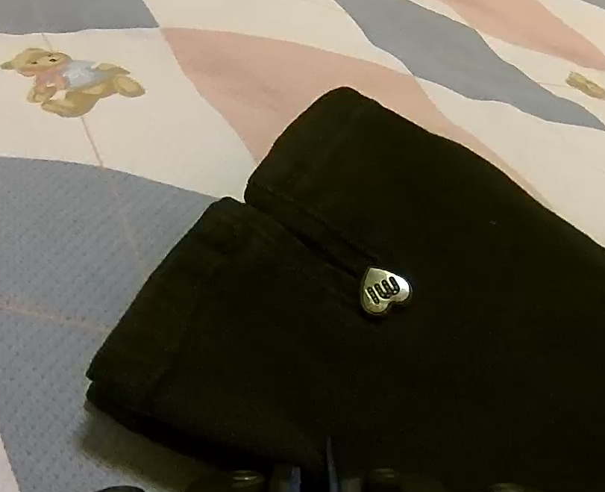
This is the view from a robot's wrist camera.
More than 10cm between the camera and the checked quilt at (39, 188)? Yes.
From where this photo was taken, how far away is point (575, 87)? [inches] In camera coordinates, point (575, 87) has a depth of 13.4in.
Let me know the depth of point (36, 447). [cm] From the viewpoint of this photo, point (36, 447) is 12.9cm away.
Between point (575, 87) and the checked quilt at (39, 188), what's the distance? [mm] Measured in 3D, the distance from point (575, 87) to the checked quilt at (39, 188) is 336mm.
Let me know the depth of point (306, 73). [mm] The depth of point (306, 73) is 269mm.
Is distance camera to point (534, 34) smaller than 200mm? No.
